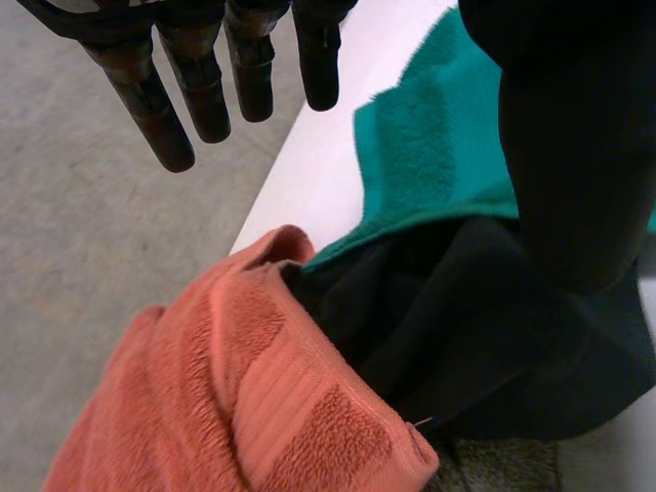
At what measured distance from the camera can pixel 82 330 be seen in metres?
0.465

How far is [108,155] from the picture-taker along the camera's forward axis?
1.573 feet

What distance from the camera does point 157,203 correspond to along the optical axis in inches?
20.05

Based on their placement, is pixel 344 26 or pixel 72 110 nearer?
pixel 72 110

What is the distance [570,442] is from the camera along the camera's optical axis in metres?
0.134

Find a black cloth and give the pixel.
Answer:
[442, 327]

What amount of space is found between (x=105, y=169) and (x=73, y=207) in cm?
5.7

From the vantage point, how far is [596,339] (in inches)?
4.94

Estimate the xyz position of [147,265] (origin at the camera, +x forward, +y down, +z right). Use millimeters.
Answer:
(502, 21, -228)

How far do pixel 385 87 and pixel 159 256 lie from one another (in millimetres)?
340

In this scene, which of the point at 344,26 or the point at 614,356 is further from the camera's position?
the point at 344,26

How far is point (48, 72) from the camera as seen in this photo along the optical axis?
1.469ft

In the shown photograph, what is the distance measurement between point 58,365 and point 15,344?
0.048 metres

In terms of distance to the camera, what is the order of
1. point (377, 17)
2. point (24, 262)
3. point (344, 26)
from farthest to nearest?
point (344, 26) > point (377, 17) > point (24, 262)

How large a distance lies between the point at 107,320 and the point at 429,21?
0.487 m

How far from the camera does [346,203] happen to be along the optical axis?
35.3 centimetres

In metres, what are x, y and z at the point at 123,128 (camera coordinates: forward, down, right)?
(0.489, -0.148, -0.251)

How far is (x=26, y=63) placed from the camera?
437 millimetres
